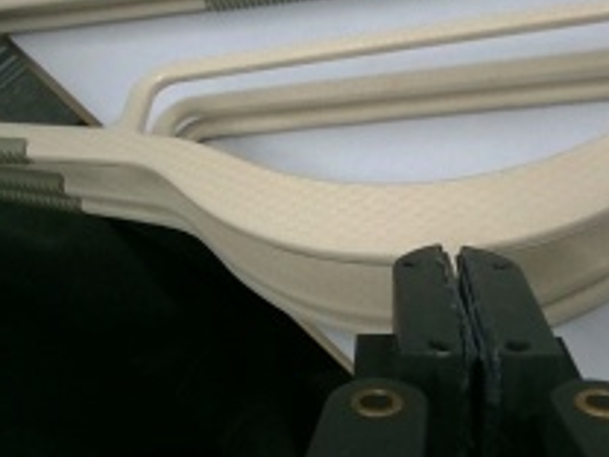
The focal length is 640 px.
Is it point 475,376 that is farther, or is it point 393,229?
point 393,229

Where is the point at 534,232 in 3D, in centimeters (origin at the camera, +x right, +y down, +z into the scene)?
(3.7, 0.1, 9.8)

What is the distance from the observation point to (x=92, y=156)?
158 mm

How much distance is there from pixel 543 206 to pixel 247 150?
103 millimetres

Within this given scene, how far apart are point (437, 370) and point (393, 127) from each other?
0.362 ft

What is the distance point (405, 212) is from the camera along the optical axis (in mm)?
110

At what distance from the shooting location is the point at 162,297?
29.1 centimetres

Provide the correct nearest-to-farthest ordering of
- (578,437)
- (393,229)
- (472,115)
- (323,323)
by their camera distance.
1. (578,437)
2. (393,229)
3. (323,323)
4. (472,115)

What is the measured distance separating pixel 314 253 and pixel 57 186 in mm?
97

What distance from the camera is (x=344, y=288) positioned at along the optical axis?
0.128 m

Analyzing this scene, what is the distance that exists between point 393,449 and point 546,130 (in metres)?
0.122

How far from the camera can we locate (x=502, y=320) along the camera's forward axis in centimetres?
7.8

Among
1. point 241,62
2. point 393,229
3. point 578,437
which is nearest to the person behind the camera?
point 578,437

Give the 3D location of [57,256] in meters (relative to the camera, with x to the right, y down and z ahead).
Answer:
(-0.114, 0.014, 0.316)

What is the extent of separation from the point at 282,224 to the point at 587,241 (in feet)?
0.184

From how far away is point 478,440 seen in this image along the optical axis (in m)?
0.076

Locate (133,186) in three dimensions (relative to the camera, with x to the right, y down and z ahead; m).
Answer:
(-0.041, -0.010, 0.165)

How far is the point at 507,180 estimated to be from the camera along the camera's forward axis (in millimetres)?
105

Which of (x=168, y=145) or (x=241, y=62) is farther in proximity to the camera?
(x=241, y=62)

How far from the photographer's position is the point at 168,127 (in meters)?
0.188

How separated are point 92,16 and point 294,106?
9.0 cm

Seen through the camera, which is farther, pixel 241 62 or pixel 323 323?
pixel 241 62

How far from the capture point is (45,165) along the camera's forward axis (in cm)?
17.4
